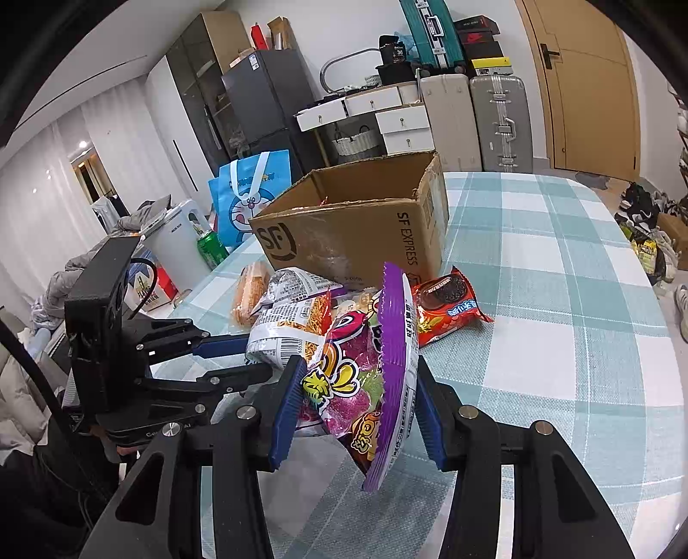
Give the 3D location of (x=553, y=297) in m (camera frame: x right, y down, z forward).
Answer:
(0.189, 0.000, 0.202)

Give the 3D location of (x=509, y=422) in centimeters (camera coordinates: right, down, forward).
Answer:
(10.3, 8.4, 14.1)

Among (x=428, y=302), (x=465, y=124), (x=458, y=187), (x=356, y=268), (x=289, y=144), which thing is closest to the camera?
(x=428, y=302)

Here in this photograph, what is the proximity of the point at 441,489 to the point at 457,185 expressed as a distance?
1.603ft

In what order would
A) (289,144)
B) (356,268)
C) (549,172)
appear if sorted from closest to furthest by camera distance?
(356,268), (549,172), (289,144)

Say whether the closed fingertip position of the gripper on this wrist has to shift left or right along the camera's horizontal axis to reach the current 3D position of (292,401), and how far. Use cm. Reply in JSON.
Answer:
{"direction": "left", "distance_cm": 2.5}

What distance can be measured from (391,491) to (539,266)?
0.850 feet

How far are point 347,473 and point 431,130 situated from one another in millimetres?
1843

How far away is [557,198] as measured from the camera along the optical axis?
33.1 centimetres

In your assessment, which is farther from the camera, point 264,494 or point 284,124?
point 284,124

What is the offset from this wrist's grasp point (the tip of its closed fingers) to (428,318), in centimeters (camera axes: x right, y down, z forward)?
(5.7, -1.9, 7.8)

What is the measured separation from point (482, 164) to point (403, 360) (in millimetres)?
1843

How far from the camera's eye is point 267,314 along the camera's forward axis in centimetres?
20.7

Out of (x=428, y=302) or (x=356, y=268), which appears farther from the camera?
(x=356, y=268)

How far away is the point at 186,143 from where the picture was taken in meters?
2.301

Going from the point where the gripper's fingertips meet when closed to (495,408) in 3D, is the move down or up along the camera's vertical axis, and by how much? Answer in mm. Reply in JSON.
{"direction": "down", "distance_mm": 41}

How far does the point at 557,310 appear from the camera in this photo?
190mm

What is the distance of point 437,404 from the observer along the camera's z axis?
0.263 feet

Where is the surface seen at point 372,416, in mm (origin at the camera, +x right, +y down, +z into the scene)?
(7, 48, 98)

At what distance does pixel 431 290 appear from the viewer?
0.715 ft

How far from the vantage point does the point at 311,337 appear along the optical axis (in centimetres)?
18.7

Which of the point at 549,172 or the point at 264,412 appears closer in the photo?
the point at 264,412

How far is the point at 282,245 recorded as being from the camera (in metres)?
0.284

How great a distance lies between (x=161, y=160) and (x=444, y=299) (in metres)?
3.882

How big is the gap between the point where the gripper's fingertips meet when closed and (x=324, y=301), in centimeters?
9.9

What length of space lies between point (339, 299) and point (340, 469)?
160 millimetres

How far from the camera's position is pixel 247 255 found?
473 mm
